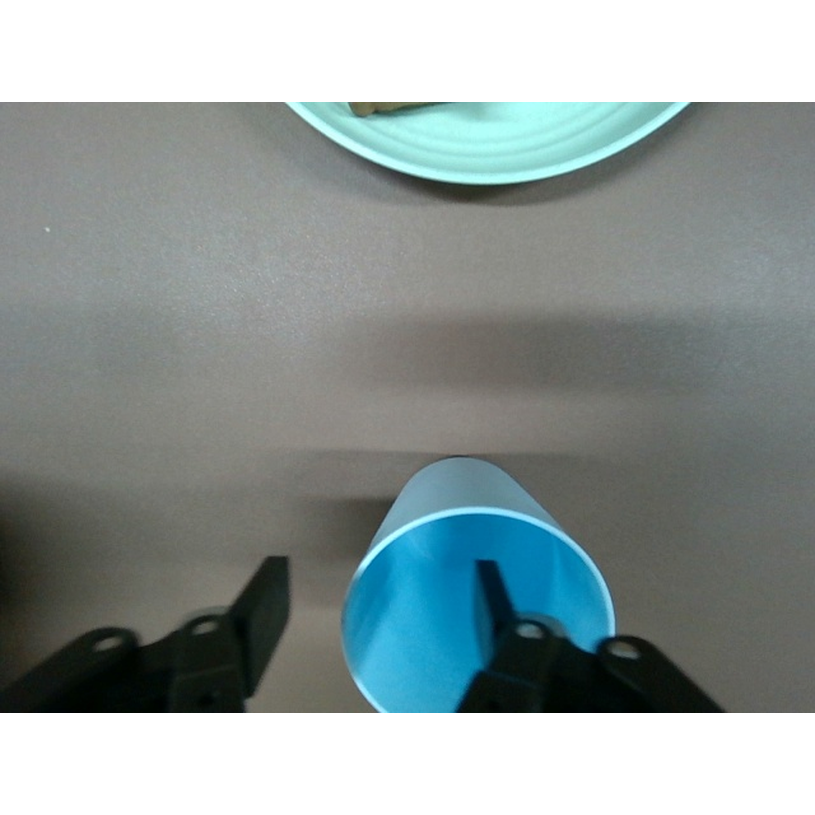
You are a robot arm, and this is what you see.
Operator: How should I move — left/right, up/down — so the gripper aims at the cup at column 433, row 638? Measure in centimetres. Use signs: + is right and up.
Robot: (1.8, -2.2)
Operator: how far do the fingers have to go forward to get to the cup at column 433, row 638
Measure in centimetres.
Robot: 1.5
